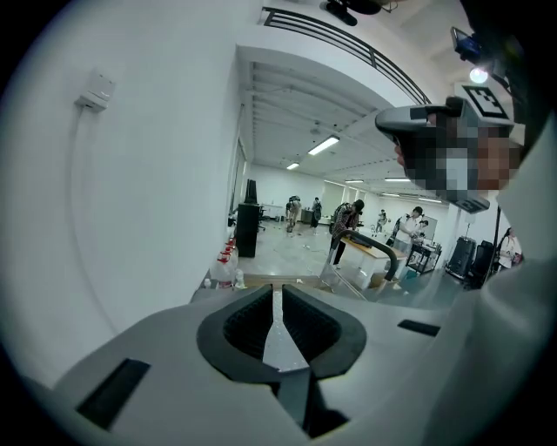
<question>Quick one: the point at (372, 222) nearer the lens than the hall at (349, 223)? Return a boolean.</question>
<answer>False</answer>
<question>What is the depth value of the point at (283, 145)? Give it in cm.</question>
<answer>I'd say 357.8 cm.</answer>
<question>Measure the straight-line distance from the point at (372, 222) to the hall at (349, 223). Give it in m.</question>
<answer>Estimated: 3.780 m.</answer>
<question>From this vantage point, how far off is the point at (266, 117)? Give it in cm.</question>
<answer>I'd say 223.9 cm.</answer>
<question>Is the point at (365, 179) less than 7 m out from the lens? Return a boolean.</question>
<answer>True</answer>
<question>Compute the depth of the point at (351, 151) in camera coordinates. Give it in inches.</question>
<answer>About 119.0 in from the camera.</answer>
